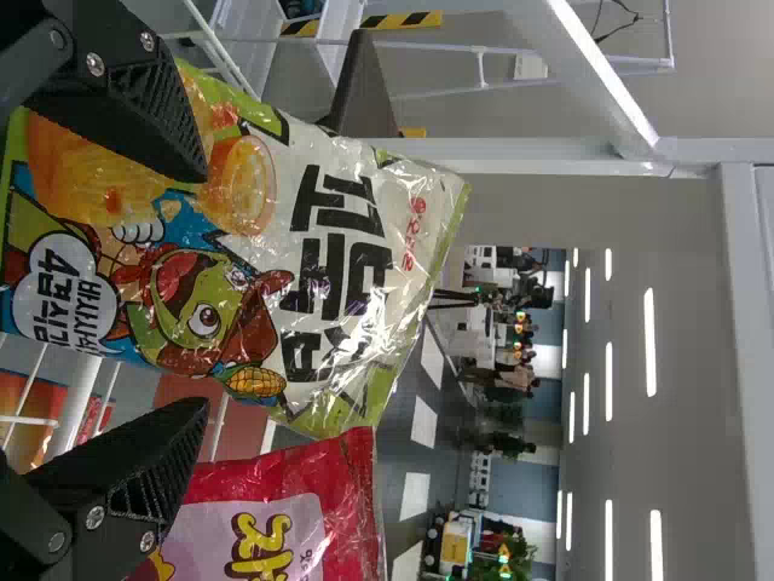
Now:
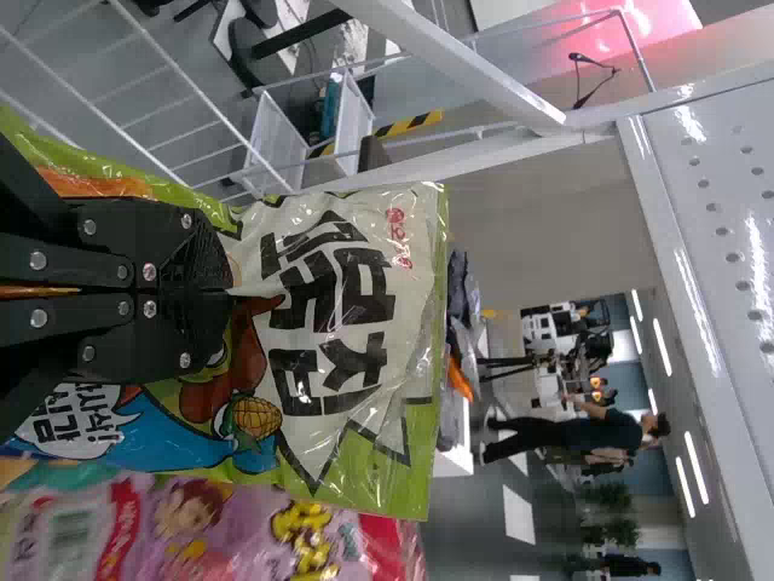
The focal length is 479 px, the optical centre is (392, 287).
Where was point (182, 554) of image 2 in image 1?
out of view
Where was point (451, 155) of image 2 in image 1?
[505, 149]
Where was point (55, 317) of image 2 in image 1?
on the gripper
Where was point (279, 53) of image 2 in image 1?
out of view
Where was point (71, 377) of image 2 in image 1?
on the gripper
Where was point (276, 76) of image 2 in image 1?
out of view
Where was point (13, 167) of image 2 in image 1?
out of view
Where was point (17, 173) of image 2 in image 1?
out of view
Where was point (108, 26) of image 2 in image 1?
out of view
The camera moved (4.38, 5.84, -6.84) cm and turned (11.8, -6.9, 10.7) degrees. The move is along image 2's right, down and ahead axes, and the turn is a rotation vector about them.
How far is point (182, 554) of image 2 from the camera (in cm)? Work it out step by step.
Match in image 1: out of view, so can't triangulate
Depth ≈ 21.9 cm
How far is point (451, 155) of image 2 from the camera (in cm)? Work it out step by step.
Match in image 1: (505, 149)
Lens distortion: small
Corrected for the turn = (505, 149) rotated by (-11.8, 6.9, -10.7) degrees = (543, 225)
Shift in x = 543 − 451 = 92 px
Pixels from centre = 543 − 392 = 151 px
Depth = (focal length × move right − pixels from centre × move ahead) ÷ shift = (479 × 4.38 − 151 × (-6.84)) ÷ 92 = (2098.02 − (-1032.84)) ÷ 92 = 3130.86 ÷ 92 = 34.0 cm
